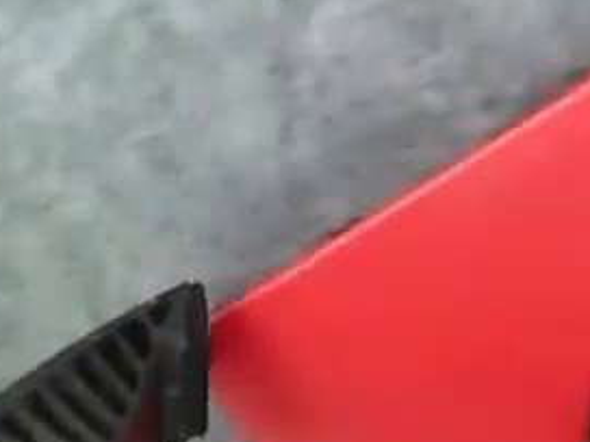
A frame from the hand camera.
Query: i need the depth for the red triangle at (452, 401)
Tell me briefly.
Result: 11.5 centimeters.
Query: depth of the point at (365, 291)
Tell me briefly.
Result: It's about 11.2 centimeters away.
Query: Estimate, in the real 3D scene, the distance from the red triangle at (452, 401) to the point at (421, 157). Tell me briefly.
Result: approx 2.9 centimeters
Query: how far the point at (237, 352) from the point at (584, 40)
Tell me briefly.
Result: ~5.5 centimeters
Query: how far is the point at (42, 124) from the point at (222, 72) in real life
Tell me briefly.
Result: ~2.5 centimeters
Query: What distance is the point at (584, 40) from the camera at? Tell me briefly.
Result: Approximately 11.2 centimeters.
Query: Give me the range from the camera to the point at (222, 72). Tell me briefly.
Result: Roughly 12.1 centimeters.
